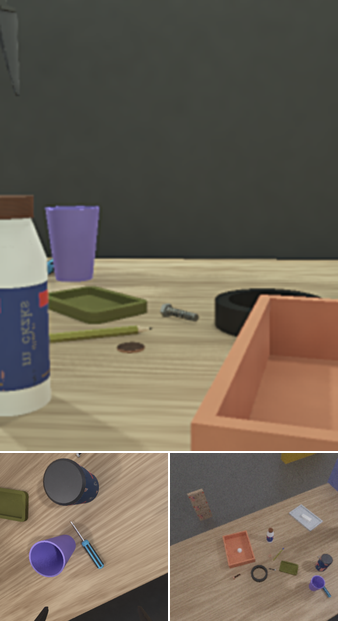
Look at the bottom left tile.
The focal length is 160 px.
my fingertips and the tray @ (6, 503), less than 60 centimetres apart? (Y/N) Y
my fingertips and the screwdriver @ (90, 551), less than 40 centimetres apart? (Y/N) Y
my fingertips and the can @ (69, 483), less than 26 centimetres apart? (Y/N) Y
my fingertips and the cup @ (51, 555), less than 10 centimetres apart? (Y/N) N
